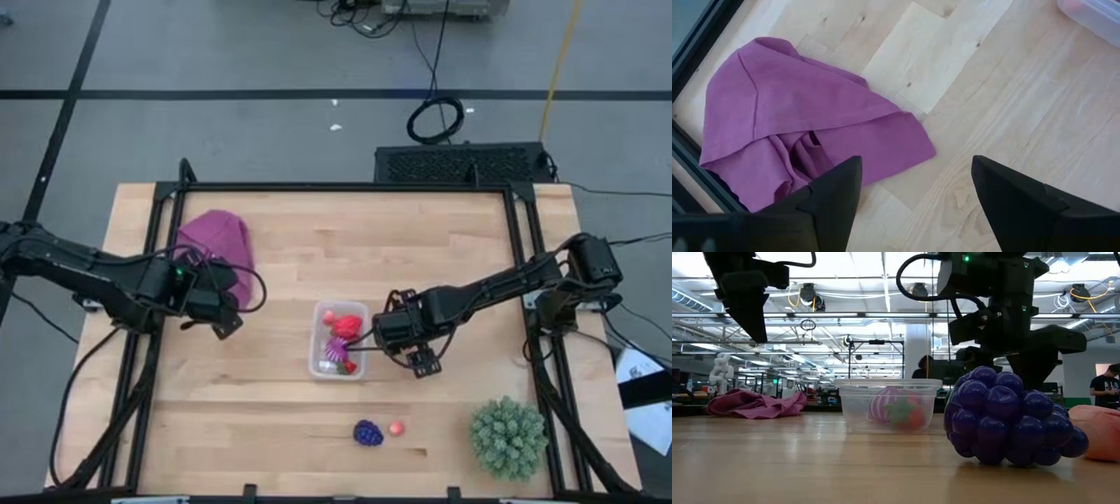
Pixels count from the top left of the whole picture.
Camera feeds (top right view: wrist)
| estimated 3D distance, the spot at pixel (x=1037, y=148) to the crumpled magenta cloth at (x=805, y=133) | 23.6cm |
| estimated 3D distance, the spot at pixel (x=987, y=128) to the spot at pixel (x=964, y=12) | 13.0cm |
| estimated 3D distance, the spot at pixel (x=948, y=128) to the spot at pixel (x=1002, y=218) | 16.2cm |
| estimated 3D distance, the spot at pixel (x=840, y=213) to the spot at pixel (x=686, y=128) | 35.7cm |
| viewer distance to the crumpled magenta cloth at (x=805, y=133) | 23.9cm |
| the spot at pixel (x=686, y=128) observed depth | 30.9cm |
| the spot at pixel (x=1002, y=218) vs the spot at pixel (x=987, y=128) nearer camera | The spot at pixel (x=1002, y=218) |
